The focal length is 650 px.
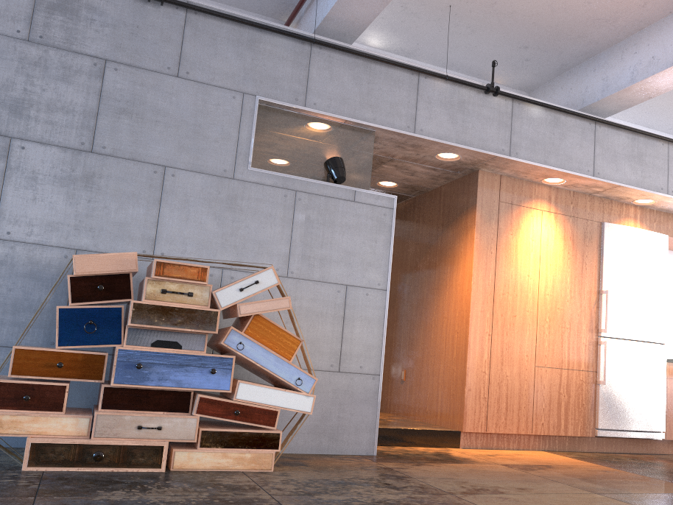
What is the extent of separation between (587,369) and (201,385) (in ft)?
14.1

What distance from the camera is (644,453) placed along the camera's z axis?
6.81 metres

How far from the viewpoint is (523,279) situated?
648cm

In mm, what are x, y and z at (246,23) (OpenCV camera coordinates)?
(-697, -1772, 5143)

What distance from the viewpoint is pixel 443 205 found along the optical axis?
23.0 feet

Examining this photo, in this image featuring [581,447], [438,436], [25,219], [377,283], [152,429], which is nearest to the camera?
[152,429]

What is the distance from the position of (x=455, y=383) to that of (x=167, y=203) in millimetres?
3222

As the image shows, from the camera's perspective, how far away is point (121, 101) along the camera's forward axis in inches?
190

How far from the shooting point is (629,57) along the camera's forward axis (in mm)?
5997

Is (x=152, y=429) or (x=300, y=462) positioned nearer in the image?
(x=152, y=429)

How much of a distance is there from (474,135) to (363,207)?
133 centimetres

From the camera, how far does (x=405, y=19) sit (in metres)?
6.20

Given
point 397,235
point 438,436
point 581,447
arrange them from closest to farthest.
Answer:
point 438,436 < point 581,447 < point 397,235

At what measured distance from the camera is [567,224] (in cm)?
676

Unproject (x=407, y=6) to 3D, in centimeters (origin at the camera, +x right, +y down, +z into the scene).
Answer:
(65, -225, 598)

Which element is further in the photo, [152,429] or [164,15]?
[164,15]

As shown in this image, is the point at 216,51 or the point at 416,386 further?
the point at 416,386

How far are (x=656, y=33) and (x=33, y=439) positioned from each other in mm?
5806

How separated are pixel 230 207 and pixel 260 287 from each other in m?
1.02

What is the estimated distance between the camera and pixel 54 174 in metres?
4.62

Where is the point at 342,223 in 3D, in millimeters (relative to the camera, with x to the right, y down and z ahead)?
(47, -237, 5327)

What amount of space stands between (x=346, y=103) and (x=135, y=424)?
3.03m

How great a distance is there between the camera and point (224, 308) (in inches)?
163
